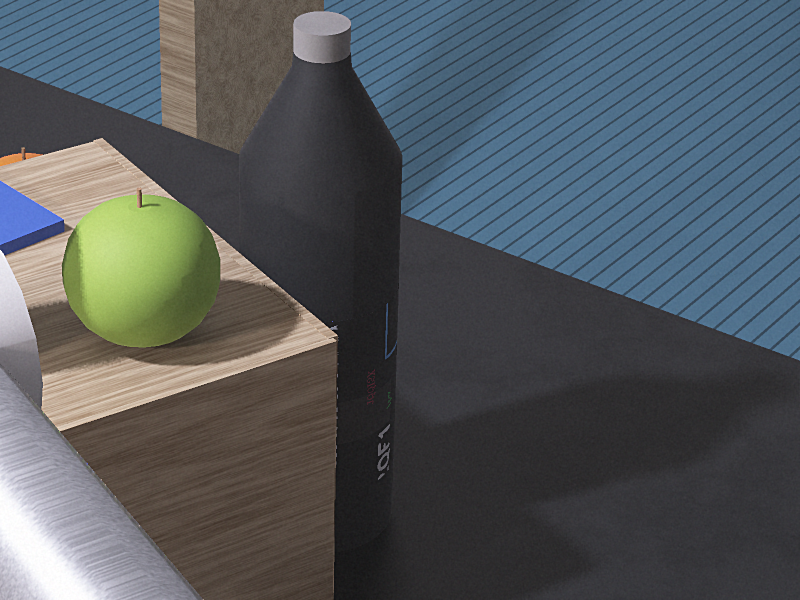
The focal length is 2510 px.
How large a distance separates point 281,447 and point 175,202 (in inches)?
5.47

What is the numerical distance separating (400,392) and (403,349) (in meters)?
0.051

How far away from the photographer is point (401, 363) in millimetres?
1608

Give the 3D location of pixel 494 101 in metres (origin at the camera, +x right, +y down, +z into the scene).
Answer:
(0.143, -0.300, 3.801)

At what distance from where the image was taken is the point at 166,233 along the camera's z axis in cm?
123.5

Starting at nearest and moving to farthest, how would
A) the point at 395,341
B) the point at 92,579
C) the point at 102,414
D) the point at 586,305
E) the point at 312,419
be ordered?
the point at 92,579, the point at 102,414, the point at 312,419, the point at 395,341, the point at 586,305

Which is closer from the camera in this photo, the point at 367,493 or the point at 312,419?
the point at 312,419

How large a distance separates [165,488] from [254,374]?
0.238ft

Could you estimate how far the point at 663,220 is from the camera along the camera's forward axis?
349.7cm

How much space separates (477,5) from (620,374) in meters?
2.552

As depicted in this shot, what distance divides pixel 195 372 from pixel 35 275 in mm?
129

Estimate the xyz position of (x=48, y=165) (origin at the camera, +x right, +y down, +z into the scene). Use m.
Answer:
(-0.201, -0.077, 1.437)

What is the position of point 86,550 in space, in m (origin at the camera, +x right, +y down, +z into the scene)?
(-0.106, 0.085, 0.851)

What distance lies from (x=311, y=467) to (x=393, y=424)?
12.6 cm

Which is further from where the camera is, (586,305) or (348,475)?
(586,305)

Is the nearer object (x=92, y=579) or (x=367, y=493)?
(x=92, y=579)

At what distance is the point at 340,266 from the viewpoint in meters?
1.336

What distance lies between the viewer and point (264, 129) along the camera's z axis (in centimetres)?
132.8

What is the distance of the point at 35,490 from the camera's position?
0.873 m

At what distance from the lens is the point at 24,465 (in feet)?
2.898

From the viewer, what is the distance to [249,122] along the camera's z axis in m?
2.974

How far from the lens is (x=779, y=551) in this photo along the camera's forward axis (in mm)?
1446

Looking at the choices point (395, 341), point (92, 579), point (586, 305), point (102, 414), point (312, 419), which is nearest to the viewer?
point (92, 579)
